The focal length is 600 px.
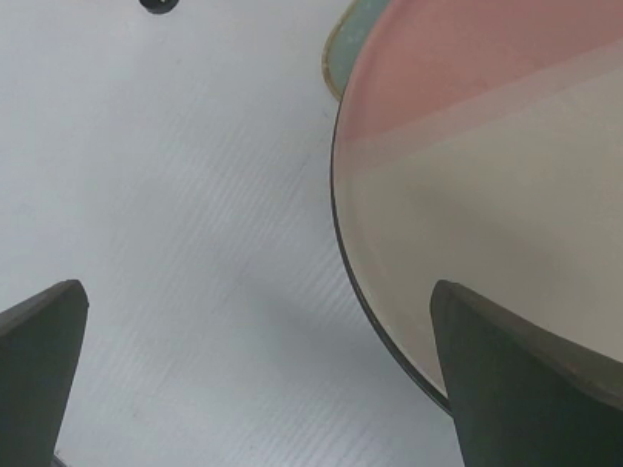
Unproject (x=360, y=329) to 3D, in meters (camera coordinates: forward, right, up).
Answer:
(0.280, 0.022, -0.044)

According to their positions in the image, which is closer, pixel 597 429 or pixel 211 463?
pixel 597 429

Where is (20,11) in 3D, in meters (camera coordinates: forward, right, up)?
(0.339, -0.172, 0.132)

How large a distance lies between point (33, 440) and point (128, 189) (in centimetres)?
21.2

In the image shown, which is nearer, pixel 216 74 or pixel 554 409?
pixel 554 409

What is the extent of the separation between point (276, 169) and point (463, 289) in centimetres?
16.8

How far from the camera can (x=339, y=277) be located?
285 mm

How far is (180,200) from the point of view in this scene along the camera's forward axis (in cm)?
30.5

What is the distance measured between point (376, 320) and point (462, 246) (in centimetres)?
4.0

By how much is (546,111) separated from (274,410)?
0.175m

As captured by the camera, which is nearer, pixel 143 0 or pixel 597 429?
pixel 597 429

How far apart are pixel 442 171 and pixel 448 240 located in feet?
0.083

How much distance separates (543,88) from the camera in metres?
0.223

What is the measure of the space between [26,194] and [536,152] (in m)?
0.261

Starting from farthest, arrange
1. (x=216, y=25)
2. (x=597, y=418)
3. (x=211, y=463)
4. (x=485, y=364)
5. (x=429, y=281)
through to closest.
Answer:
1. (x=216, y=25)
2. (x=211, y=463)
3. (x=429, y=281)
4. (x=485, y=364)
5. (x=597, y=418)

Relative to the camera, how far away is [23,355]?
0.361 feet

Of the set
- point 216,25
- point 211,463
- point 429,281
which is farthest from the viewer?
point 216,25

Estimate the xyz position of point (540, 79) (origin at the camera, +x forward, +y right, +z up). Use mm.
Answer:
(224, 82, 56)

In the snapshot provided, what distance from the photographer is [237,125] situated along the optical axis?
0.303 metres

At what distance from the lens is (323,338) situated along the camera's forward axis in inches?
11.13

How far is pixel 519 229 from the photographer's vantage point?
0.217 metres

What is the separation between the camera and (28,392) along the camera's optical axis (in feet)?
0.367

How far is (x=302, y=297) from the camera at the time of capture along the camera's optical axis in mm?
287
